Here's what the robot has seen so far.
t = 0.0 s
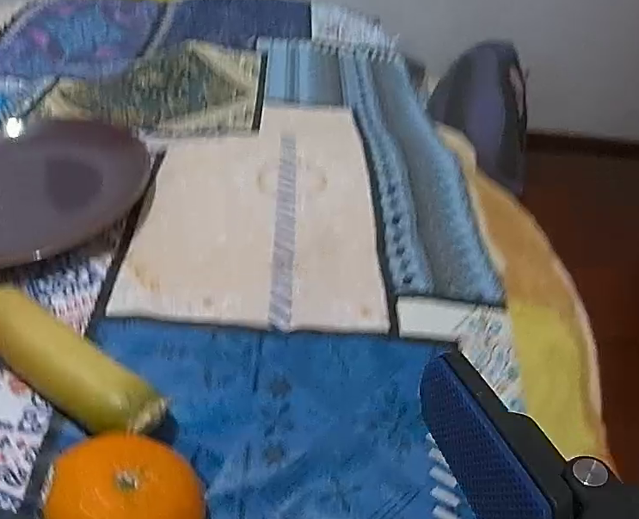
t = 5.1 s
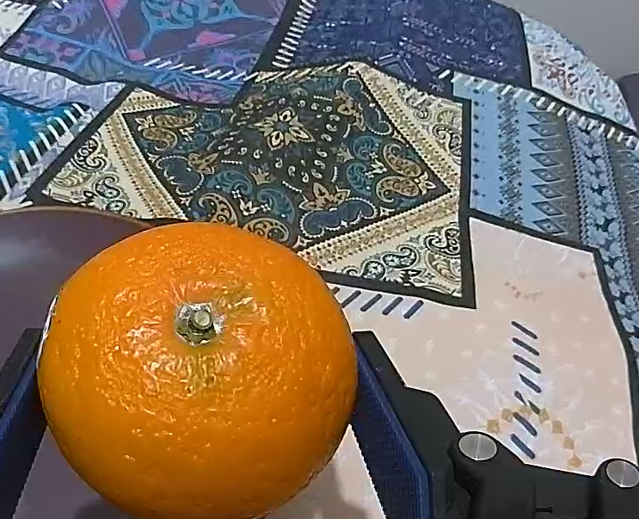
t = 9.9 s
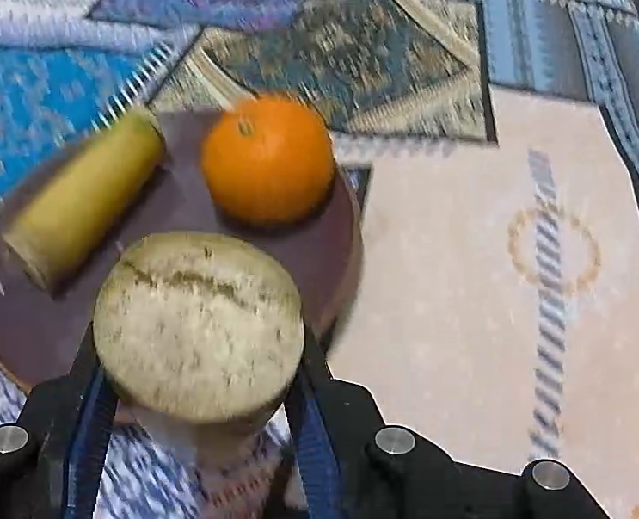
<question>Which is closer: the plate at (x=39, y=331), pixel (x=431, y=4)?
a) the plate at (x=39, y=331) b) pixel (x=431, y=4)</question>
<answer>a</answer>
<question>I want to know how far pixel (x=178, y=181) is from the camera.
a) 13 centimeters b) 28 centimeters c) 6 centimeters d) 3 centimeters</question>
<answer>b</answer>
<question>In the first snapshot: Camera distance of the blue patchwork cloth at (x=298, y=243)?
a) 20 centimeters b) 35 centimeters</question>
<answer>b</answer>
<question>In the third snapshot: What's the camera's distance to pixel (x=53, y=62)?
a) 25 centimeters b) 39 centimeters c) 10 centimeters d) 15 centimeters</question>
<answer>b</answer>
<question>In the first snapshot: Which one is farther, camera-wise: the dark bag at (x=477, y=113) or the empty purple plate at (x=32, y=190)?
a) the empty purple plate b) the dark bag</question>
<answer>b</answer>
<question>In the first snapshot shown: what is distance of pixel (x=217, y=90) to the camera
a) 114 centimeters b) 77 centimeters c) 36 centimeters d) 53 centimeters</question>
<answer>d</answer>
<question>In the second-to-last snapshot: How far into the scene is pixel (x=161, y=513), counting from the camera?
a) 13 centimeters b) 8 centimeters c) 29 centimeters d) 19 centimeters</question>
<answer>b</answer>
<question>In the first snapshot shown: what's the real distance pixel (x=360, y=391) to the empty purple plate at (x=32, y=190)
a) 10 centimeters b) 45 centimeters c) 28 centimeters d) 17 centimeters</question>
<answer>c</answer>
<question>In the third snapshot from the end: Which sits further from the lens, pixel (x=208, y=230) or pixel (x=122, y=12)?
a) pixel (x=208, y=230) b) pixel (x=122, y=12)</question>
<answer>b</answer>
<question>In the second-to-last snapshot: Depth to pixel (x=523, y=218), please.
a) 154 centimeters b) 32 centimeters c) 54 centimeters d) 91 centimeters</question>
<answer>b</answer>
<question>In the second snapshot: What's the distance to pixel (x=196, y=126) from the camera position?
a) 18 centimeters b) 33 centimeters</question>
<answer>b</answer>
